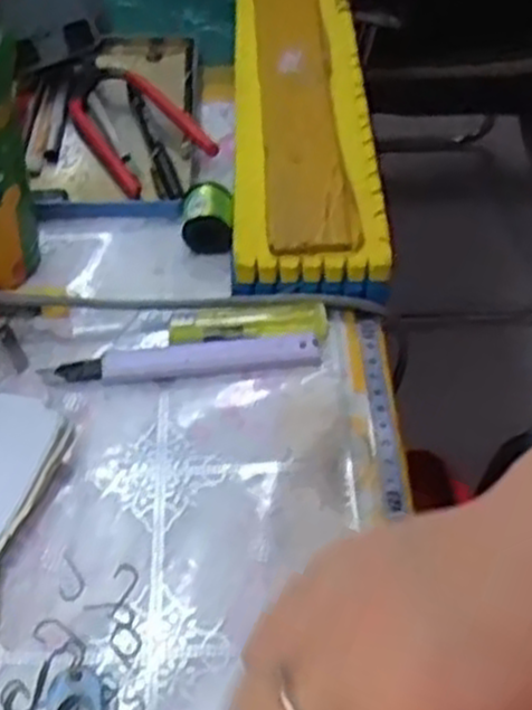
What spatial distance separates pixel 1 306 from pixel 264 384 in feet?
0.454

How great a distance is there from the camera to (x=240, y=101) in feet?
1.825

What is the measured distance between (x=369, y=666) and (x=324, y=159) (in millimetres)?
316

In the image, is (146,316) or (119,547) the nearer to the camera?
(119,547)

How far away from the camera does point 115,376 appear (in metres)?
0.420

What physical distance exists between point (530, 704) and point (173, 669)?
0.147 metres

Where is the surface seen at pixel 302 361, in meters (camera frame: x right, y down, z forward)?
(0.017, 0.003, 0.431)

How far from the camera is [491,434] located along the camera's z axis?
1.825 metres

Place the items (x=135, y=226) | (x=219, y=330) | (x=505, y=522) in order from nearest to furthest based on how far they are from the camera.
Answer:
(x=505, y=522), (x=219, y=330), (x=135, y=226)

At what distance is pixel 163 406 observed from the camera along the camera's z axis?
41.6 cm

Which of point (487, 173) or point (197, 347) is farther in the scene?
point (487, 173)

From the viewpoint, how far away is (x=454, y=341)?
1703 mm

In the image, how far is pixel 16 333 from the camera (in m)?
0.446

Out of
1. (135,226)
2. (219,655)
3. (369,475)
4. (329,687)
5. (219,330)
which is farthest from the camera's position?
(135,226)

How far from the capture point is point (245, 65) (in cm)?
57.4

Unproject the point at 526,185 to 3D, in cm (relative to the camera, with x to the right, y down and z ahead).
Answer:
(47.2, -30.8, 162.3)

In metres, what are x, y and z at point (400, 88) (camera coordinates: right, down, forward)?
(0.171, -0.338, 1.129)

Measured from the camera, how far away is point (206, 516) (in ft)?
1.235

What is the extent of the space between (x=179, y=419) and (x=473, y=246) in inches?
60.57

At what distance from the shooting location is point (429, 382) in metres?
1.784

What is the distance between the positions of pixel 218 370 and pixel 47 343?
88mm

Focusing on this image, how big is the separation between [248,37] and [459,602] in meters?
0.458

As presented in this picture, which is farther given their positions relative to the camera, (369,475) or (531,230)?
(531,230)
